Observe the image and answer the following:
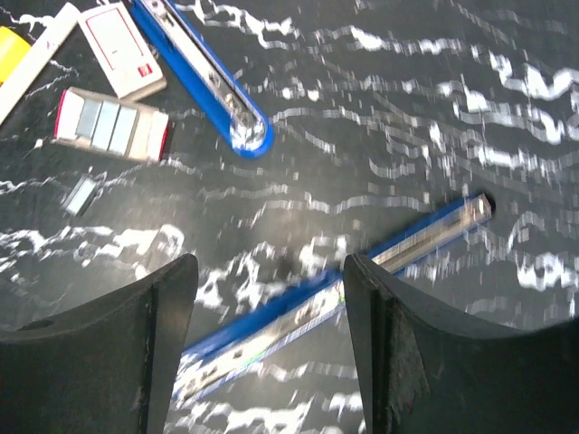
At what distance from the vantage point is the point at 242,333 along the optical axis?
0.268 m

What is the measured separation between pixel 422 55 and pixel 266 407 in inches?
12.63

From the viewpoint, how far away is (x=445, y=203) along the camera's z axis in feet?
0.989

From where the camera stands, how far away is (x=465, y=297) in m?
0.299

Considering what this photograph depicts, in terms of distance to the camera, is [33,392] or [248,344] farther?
[248,344]

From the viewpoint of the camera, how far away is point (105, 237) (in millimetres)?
272

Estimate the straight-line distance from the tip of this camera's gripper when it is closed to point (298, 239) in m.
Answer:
0.139

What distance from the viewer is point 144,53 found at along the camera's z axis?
0.875 feet

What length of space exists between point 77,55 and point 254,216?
7.42 inches

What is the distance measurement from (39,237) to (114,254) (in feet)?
0.187

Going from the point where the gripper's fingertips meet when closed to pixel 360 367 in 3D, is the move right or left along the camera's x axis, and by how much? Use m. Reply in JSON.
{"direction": "right", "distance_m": 0.032}

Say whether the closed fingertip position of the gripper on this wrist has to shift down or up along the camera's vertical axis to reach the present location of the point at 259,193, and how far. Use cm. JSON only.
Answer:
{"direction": "up", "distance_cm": 3.9}

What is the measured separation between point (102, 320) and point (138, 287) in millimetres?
25

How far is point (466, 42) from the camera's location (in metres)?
0.312

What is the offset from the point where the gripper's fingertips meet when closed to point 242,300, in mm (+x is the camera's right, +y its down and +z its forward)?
(-29, 46, 131)

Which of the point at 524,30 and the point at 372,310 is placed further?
the point at 524,30

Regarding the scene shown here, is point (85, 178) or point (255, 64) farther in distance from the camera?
point (255, 64)

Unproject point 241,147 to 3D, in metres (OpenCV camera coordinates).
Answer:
(-0.039, -0.058, 0.283)

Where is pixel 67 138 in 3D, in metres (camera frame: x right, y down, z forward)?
(-0.168, -0.061, 0.266)

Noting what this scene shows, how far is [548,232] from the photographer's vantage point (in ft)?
1.018

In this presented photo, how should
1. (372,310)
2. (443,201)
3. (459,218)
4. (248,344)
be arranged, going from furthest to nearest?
(443,201) > (459,218) > (248,344) > (372,310)

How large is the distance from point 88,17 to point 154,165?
11.8 cm

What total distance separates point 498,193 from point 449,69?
11.7 cm

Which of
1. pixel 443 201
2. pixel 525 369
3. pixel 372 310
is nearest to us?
pixel 525 369

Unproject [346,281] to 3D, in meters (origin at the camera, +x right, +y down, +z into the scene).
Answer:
(0.022, 0.024, 0.141)

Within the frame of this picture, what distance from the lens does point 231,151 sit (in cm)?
28.5

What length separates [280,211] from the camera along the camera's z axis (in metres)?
0.287
